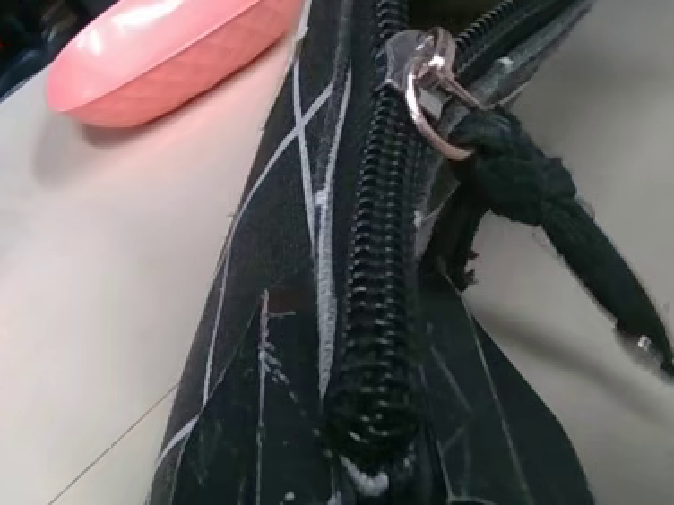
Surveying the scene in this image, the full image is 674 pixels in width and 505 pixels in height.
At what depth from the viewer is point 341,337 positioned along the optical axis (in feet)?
0.215

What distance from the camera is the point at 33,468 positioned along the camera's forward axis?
198 millimetres

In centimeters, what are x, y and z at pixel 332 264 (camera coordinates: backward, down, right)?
(-7.3, 0.1, -0.1)

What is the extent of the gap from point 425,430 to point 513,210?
2.9cm

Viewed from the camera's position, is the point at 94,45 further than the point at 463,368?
Yes

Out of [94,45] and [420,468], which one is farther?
[94,45]

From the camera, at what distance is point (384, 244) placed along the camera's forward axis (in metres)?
0.069

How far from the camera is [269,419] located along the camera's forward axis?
6.3 cm

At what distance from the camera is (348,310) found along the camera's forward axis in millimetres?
66

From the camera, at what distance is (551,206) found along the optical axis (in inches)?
3.14

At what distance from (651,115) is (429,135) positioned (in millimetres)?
130

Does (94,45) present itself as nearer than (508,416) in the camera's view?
No

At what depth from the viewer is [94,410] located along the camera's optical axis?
0.205 m

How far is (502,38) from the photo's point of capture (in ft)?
0.297

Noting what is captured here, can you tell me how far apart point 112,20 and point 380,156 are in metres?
0.379

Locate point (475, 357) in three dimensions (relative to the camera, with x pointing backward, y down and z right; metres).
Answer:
(-0.071, 0.010, 0.013)

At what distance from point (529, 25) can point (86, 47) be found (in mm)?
353

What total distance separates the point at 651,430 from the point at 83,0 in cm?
81.1

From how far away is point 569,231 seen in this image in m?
0.082

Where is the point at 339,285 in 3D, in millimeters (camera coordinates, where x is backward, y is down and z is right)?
(-70, 3, 0)

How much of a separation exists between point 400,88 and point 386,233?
1.9 cm
